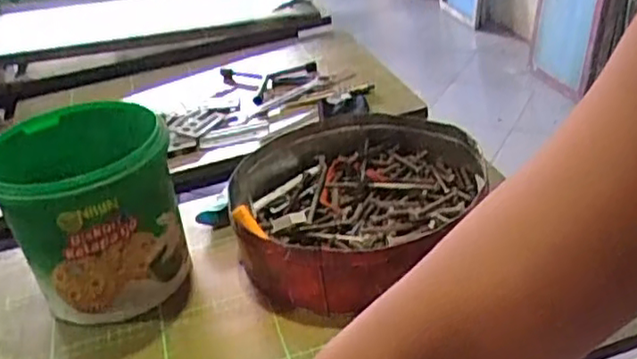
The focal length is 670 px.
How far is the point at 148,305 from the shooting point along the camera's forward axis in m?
0.656

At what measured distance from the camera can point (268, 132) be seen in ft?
3.133

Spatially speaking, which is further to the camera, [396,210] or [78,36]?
[78,36]

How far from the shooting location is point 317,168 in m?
0.788

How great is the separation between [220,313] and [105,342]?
0.106 m

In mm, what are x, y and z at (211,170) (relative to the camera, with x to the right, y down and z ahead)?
(-144, -12, 919)

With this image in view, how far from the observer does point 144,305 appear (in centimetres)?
65.5

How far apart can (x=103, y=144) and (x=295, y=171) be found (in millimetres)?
215

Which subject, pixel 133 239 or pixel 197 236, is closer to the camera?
pixel 133 239

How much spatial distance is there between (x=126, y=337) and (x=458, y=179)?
374 millimetres

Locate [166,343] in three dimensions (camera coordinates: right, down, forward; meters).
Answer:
(-0.137, 0.148, 0.611)

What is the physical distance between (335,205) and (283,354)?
186 mm

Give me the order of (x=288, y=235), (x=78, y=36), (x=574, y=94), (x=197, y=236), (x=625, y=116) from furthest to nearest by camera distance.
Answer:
(x=574, y=94) → (x=78, y=36) → (x=197, y=236) → (x=288, y=235) → (x=625, y=116)

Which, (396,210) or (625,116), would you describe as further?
(396,210)

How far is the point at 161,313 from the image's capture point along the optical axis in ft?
2.126

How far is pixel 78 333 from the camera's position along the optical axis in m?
0.639

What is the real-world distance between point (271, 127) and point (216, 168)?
0.100 meters

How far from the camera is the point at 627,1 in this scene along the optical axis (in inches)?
89.26

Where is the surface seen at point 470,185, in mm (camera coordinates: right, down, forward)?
(163, 6, 714)

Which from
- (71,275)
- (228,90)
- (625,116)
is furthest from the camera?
(228,90)

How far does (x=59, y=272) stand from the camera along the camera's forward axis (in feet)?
1.990

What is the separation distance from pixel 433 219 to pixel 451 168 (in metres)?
0.098

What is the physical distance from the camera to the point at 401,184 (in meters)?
0.734
